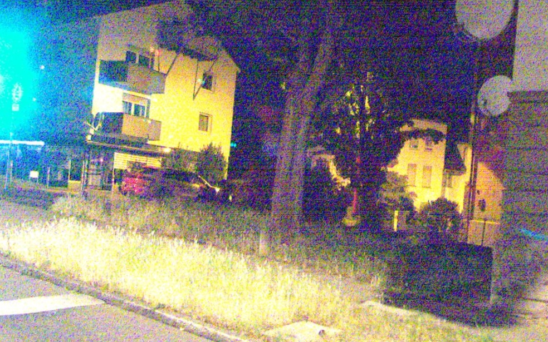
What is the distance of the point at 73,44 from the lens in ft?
107

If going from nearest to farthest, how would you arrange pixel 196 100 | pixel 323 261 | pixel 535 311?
1. pixel 535 311
2. pixel 323 261
3. pixel 196 100

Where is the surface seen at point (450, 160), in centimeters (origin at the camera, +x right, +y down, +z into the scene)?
(1406, -84, 4248)

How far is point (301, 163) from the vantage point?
487 inches

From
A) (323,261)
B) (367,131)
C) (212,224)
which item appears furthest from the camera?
(367,131)

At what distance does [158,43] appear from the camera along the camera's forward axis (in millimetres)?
34142

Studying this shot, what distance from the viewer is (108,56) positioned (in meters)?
31.6

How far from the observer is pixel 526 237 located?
23.0 feet

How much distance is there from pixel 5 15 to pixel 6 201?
28.3 meters

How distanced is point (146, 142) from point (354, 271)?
86.3 feet

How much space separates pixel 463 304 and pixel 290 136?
590 cm

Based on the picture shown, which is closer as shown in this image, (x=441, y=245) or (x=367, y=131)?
(x=441, y=245)

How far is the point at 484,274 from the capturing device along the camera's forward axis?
34.0 feet

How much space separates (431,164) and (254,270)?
35020mm

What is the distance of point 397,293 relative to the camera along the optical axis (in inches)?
314

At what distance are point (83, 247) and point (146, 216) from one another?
475 cm

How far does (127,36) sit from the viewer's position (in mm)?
32502

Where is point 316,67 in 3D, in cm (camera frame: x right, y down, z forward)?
(93, -214, 1183)

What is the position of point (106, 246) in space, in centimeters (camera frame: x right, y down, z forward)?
(-223, 99, 772)

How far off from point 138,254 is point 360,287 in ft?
10.4

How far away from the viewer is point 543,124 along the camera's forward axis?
6978mm

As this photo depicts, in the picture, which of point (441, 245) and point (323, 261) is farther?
point (441, 245)

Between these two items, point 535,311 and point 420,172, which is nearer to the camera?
point 535,311
